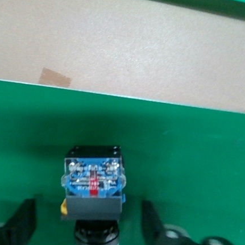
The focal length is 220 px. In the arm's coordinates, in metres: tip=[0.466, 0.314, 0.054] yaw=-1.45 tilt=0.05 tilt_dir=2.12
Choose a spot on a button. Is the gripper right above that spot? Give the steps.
Button: pixel (91, 182)
Spot straight below the gripper: (90, 208)
Gap right in the image ≈ 0.005 m
Gap up in the image ≈ 0.037 m
Image right, in the arm's axes = (cos(yaw), sin(yaw)) = (cos(-1.45), sin(-1.45)) = (0.121, -0.993)
Image up, in the arm's axes = (-sin(yaw), cos(yaw)) = (0.993, 0.121)
Move = gap right * image right + gap up * image up = 0.005 * (0.121, -0.993) + 0.037 * (0.993, 0.121) = (0.037, 0.000) m
Target = tip + move = (0.466, 0.314) + (0.037, 0.000) = (0.503, 0.314) m
Length of the move = sqrt(0.037^2 + 0.000^2) = 0.037 m
Lined up (within 0.02 m)? 0.037 >= 0.02, so no
